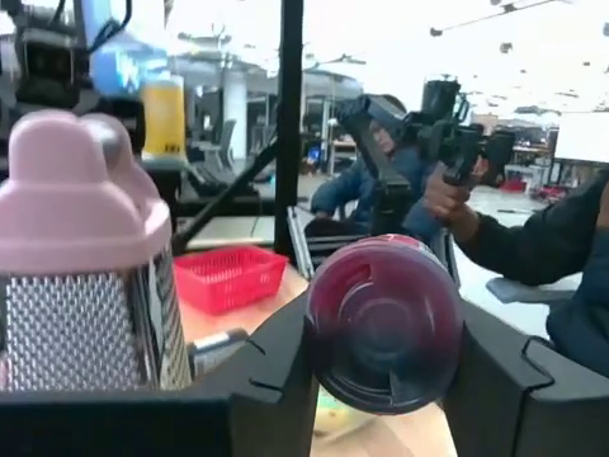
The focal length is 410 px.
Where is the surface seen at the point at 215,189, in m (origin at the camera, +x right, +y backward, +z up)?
(-0.233, -1.111, 0.102)

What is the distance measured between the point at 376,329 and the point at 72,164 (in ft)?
0.55

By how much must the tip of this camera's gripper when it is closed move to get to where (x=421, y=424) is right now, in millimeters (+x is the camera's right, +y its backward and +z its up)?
(88, -256, -159)

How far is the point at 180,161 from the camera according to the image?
1094 millimetres

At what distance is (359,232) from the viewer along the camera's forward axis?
97.9 cm

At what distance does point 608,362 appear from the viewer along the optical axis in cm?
56.5

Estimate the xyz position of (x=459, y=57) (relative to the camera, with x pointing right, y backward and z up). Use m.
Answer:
(1.662, -4.261, 1.824)

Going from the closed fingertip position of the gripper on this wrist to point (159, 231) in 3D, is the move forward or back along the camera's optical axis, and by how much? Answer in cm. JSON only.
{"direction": "forward", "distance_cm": 12.0}

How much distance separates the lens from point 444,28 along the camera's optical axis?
13.872 ft

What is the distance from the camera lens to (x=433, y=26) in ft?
13.97

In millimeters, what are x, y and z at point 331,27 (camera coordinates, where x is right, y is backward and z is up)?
(310, -4557, 2232)

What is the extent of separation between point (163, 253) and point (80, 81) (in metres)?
0.36

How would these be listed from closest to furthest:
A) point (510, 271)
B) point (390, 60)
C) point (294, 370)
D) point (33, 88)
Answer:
point (294, 370), point (33, 88), point (510, 271), point (390, 60)

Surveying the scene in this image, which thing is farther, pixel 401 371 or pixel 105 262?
pixel 105 262

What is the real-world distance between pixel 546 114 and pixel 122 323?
4.83 m

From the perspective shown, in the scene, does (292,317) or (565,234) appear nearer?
(292,317)

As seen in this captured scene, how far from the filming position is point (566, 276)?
28.50 inches

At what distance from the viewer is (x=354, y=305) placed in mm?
81

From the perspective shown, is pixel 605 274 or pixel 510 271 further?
pixel 510 271

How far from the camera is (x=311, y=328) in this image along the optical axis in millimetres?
83

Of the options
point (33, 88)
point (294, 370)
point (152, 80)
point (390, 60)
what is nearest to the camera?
point (294, 370)

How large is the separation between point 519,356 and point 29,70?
55.9cm

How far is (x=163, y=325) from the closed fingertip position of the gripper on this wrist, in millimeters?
163

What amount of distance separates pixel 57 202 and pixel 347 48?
15.875 feet

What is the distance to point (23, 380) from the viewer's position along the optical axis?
0.661 ft

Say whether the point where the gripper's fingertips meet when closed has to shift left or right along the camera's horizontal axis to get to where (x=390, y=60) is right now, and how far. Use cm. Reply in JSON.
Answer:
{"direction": "right", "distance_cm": 92.5}

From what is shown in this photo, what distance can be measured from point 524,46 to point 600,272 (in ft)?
14.22
